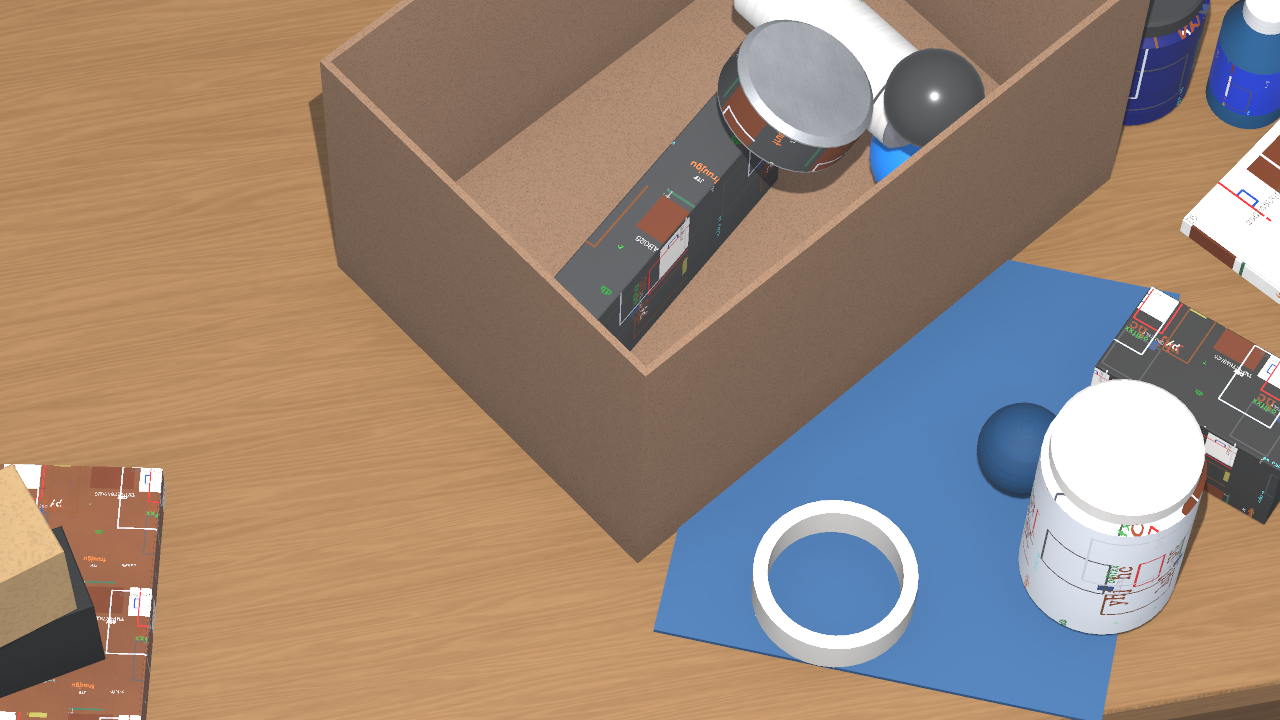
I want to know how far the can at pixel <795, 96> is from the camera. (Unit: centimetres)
approx. 235 cm
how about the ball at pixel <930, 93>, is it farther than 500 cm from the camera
no
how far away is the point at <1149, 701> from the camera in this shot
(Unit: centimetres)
approx. 234 cm
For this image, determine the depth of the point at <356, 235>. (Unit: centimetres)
approx. 240 cm
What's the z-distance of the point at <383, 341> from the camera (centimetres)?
approx. 244 cm
